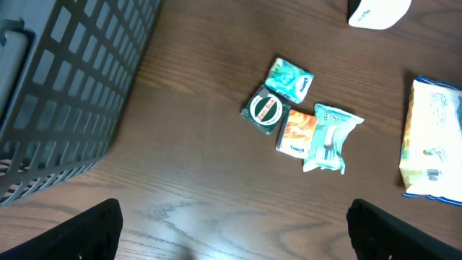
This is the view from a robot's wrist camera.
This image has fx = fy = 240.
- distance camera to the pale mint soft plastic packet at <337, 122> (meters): 0.400
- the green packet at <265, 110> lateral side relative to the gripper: right
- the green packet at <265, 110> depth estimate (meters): 0.402
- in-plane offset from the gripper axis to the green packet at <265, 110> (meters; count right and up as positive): 0.056, -0.075
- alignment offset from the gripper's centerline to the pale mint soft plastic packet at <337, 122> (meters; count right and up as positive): 0.179, -0.092
